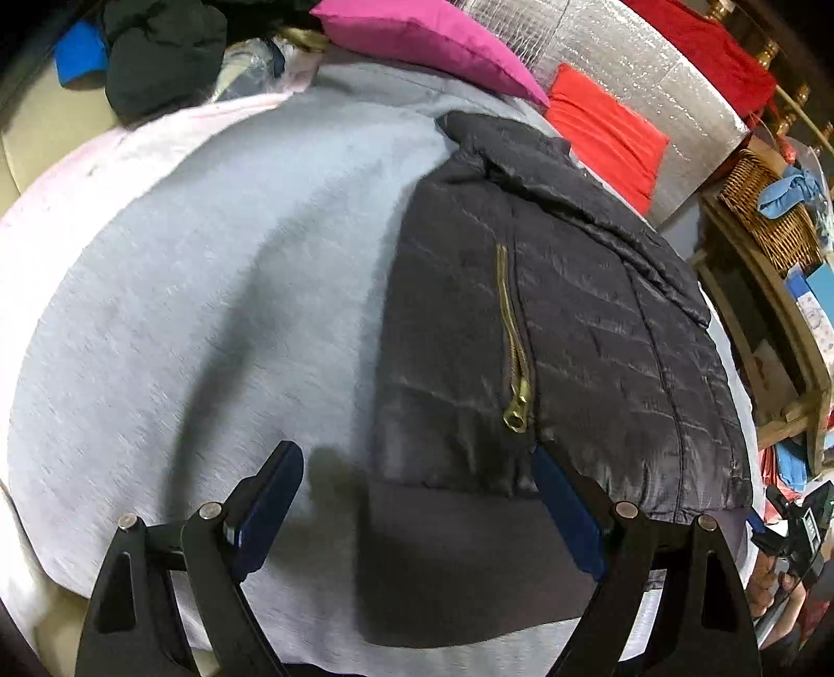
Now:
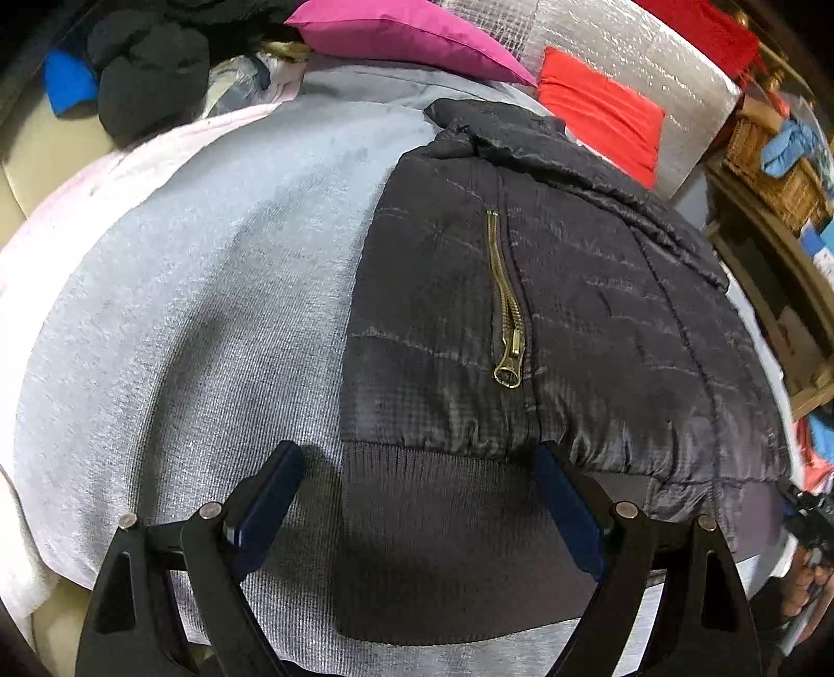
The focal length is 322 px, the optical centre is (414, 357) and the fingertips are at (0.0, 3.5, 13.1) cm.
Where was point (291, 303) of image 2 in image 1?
[315, 335]
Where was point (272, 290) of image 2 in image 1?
[296, 320]
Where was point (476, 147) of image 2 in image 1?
[488, 170]
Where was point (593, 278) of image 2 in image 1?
[587, 318]
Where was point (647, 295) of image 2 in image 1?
[634, 336]
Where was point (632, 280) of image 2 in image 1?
[622, 321]
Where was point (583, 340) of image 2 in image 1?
[577, 386]
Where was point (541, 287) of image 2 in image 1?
[543, 329]
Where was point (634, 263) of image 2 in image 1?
[625, 302]
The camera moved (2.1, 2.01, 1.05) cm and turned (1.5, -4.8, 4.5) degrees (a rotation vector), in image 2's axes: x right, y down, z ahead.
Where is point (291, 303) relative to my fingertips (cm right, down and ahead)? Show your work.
Match in image 1: (315, 335)
Lens distortion: too large to triangulate
Estimated depth: about 13.6 cm
Right of the camera: about -5.5 cm
Down from the camera: about -2.4 cm
From the fingertips = (right, down, depth) - fingertips = (-5.5, -2.4, 13.6) - (0.0, 3.5, 13.1) = (-5.5, -5.9, 0.5) cm
Would closing now pinch that exact spot? no
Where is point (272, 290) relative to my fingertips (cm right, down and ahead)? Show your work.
Match in image 1: (296, 320)
Lens distortion: too large to triangulate
Estimated depth: about 13.7 cm
Right of the camera: about -6.6 cm
Down from the camera: about -3.1 cm
From the fingertips = (right, down, depth) - fingertips = (-6.6, -3.1, 13.7) - (0.0, 3.5, 13.1) = (-6.6, -6.6, 0.6) cm
Would closing now pinch that exact spot? no
